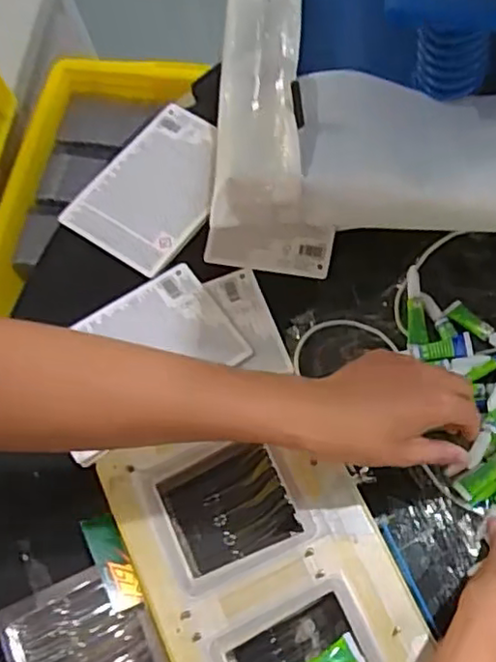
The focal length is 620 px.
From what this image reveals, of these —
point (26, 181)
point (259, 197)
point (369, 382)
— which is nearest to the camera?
point (369, 382)

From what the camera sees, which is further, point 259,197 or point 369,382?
point 259,197

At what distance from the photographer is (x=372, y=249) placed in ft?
1.91

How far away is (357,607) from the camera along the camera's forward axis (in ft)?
1.35

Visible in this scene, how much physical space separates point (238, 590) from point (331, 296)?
10.57 inches

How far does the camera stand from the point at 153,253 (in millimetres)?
615

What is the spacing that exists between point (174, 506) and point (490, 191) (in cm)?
32.0

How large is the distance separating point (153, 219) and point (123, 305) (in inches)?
3.60

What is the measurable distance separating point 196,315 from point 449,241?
0.778ft

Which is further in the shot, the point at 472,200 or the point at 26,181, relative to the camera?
the point at 26,181

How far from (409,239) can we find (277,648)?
37.1 cm

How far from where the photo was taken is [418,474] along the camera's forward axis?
1.560 feet

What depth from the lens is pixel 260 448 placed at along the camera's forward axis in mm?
480

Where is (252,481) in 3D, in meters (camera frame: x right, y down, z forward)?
(0.006, 0.117, 0.473)

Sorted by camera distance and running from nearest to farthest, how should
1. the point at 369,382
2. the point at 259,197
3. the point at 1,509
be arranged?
the point at 369,382, the point at 259,197, the point at 1,509

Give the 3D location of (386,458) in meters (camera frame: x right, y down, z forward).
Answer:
(0.091, 0.084, 0.393)

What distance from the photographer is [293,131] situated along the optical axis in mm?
442

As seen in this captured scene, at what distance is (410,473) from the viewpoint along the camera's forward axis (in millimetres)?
476

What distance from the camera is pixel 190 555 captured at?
46.1 cm

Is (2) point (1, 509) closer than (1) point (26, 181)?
Yes

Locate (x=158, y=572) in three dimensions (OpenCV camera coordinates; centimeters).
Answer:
(-6.3, 17.6, 44.8)

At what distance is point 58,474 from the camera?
0.54 meters

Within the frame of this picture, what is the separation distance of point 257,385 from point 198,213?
0.28 metres
